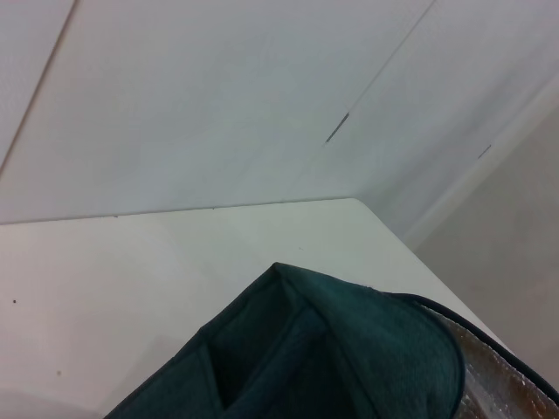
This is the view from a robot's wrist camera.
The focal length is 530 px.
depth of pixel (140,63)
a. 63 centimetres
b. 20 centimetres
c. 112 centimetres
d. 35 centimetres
d
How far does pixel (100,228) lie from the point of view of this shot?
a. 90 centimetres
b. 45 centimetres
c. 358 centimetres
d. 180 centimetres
b
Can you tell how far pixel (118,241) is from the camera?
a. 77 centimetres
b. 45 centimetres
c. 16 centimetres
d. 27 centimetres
b
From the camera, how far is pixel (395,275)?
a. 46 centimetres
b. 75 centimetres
b
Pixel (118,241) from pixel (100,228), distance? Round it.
2 centimetres.
